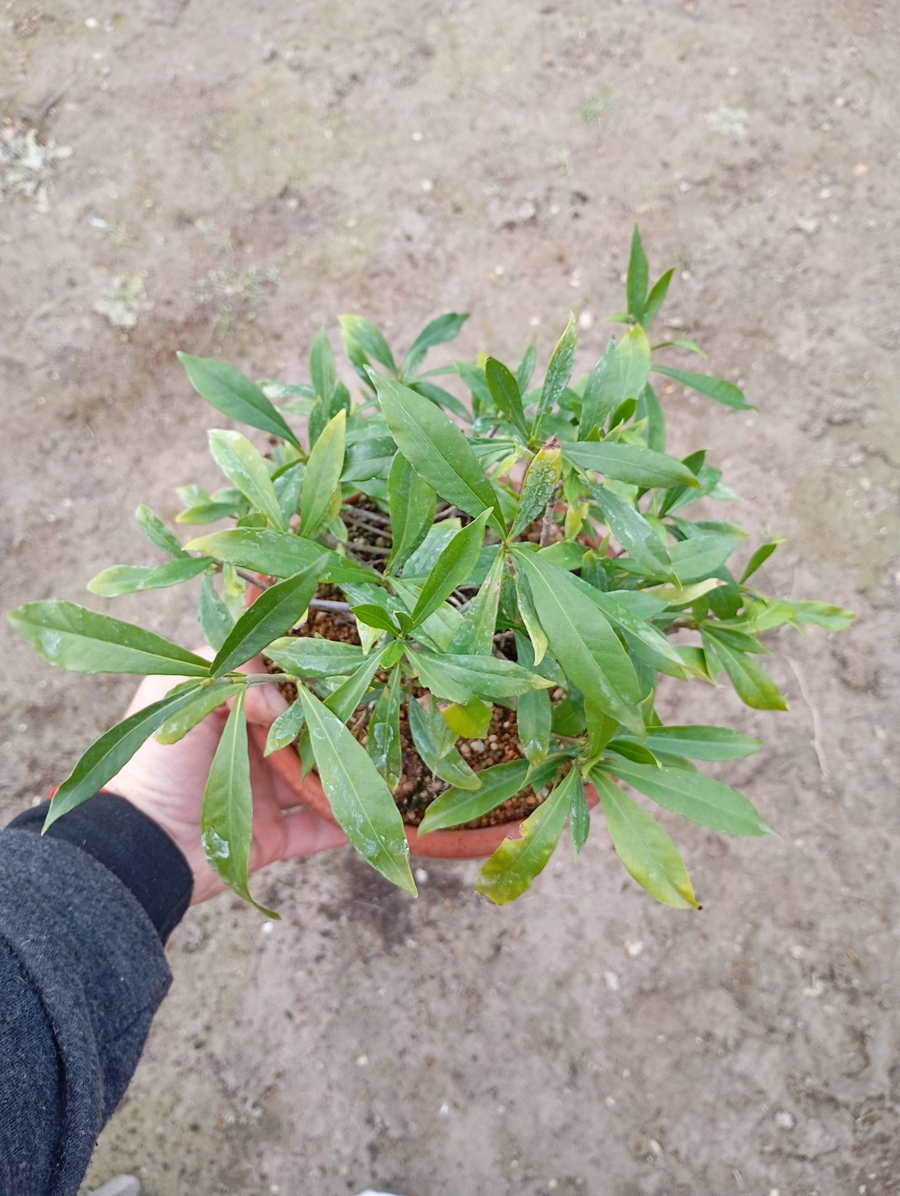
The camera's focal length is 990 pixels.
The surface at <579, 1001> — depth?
Approx. 72.0 cm
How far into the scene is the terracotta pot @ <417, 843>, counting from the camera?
Approx. 52.5 cm
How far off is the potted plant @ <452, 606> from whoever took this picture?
Approx. 42.9 cm
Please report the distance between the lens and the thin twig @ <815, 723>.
Approx. 76.9 cm
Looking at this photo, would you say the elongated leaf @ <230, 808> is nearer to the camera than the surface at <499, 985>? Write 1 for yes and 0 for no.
1
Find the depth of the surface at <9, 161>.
Approx. 93.4 cm
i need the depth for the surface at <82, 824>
Approx. 53.6 cm
